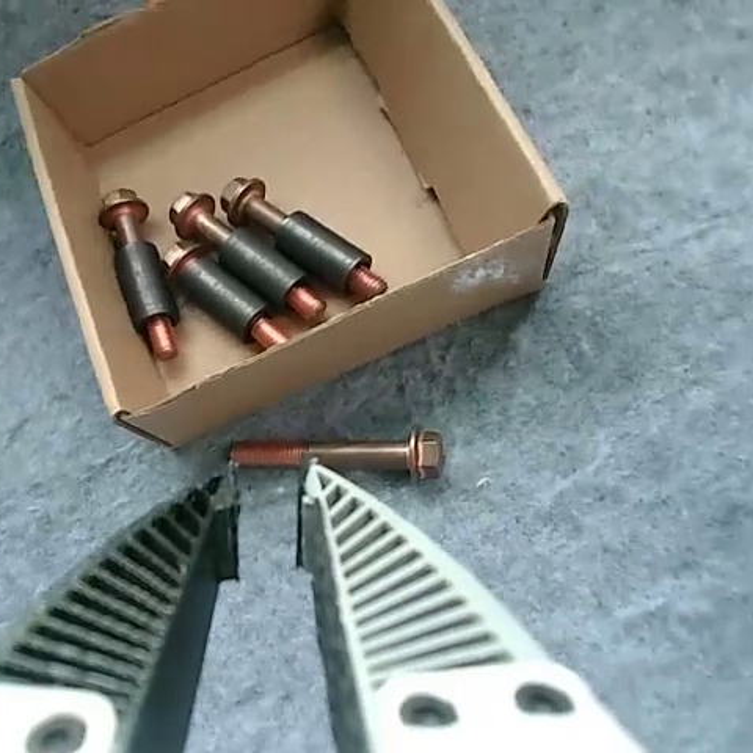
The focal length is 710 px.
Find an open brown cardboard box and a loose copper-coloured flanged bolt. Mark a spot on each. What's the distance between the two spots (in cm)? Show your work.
Open brown cardboard box: at (403, 322), depth ≈ 23.8 cm
Loose copper-coloured flanged bolt: at (333, 455), depth ≈ 24.7 cm
Difference across the image ≈ 5.1 cm
Depth difference = 24.7 − 23.8 = 0.9 cm
Straight-line distance = √(difference across the image² + depth difference²) = √(5.1² + 0.9²) = 5.2 cm
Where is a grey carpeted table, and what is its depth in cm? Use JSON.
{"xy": [654, 471], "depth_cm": 22.7}
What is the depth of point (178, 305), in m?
0.283
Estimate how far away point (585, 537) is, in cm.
22.7
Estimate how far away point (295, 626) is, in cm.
24.1
